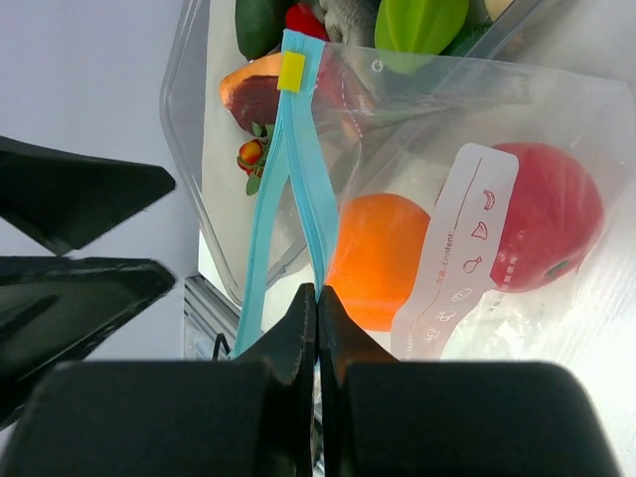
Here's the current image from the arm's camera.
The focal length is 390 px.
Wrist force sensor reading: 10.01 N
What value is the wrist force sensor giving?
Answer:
10.01 N
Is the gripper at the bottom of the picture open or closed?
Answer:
It is closed.
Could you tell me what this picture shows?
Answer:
A black gripper is at the edge of a clear bag with a blue zipper and yellow slider, which holds an orange item and a red item, next to a clear bin of colorful produce-like objects.
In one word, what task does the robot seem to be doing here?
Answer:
Bagging
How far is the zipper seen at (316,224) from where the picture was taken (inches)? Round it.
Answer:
I'd estimate 5 inches.
